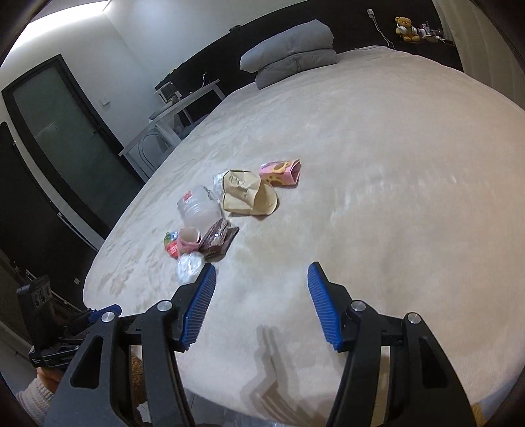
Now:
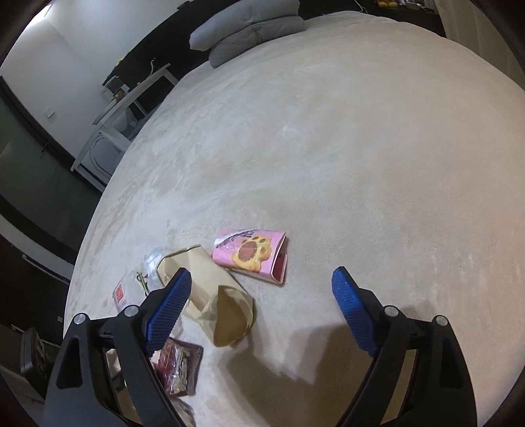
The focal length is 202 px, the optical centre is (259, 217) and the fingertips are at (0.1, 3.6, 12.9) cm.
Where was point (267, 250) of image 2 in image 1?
[289, 164]
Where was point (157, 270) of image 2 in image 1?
[222, 178]
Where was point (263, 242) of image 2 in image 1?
[287, 162]
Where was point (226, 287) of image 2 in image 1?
[264, 184]
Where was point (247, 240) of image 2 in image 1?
[279, 163]
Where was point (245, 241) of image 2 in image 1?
[278, 163]
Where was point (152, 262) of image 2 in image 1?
[219, 176]
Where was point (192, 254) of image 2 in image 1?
[246, 173]
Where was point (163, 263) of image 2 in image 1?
[229, 173]
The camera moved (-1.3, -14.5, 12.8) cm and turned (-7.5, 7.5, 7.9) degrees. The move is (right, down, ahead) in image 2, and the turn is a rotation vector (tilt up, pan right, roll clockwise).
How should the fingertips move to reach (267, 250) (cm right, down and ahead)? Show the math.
In image 1: (289, 164)
Lens distortion: small
Corrected for the turn = (289, 164) rotated by (7.5, -7.5, -7.9) degrees = (253, 133)
Shift in y = 133 − 250 = -117 px
Pixels from centre = 133 − 217 = -84 px
Depth = (focal length × move down − pixels from centre × move ahead) ÷ shift = (202 × (-14.5) − (-84) × 12.8) ÷ (-117) = (-2929 − (-1075.2)) ÷ (-117) = -1853.8 ÷ (-117) = 15.8 cm
Right of the camera = (x − centre x) × depth ÷ focal length = (267 − 259) × 15.8 ÷ 202 = 0.6 cm
Down from the camera = (y − centre y) × depth ÷ focal length = (250 − 217) × 15.8 ÷ 202 = 2.6 cm
From the fingertips = (right, down, depth) − fingertips = (0.6, 2.6, 15.8) − (0.1, 3.6, 12.9) = (0.5, -1.0, 2.9) cm
Between the fingers? no
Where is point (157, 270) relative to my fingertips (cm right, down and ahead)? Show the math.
In image 1: (222, 178)
Lens distortion: too large to triangulate
Depth by eye ≈ 17.2 cm
Right of the camera ≈ -9.9 cm
Down from the camera ≈ 5.1 cm
From the fingertips = (right, down, depth) − fingertips = (-9.9, 5.1, 17.2) − (0.1, 3.6, 12.9) = (-10.0, 1.5, 4.3) cm
Between the fingers? no
